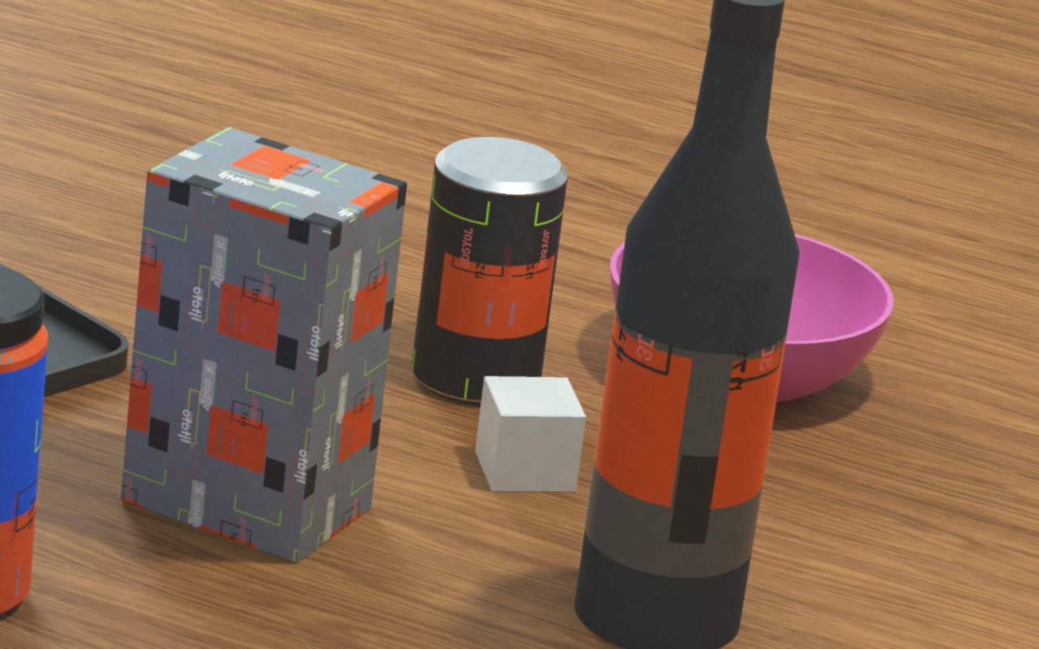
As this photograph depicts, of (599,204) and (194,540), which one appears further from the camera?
(599,204)

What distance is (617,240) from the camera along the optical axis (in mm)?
2100

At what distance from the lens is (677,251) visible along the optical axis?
1.607 metres

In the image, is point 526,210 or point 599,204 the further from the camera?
point 599,204

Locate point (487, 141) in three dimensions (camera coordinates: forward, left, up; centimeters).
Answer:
(188.4, 1.6, 9.1)

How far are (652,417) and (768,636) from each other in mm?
136

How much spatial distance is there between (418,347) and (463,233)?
0.076 m

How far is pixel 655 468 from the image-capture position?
1645 mm

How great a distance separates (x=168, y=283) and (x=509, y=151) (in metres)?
0.243

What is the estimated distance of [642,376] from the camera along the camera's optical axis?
5.360ft

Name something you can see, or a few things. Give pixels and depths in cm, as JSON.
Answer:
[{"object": "box", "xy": [261, 341], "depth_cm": 168.7}, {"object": "block", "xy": [530, 434], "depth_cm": 179.7}]

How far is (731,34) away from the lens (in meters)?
1.584

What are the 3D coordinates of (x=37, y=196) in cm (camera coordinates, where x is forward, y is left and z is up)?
(206.3, 26.3, 7.0)

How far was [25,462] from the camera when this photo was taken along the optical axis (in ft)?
5.298

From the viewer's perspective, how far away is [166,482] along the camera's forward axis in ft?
5.702

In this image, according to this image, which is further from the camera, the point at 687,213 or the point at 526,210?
the point at 526,210

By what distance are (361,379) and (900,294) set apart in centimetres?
45.4

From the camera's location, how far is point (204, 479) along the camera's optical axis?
68.01 inches
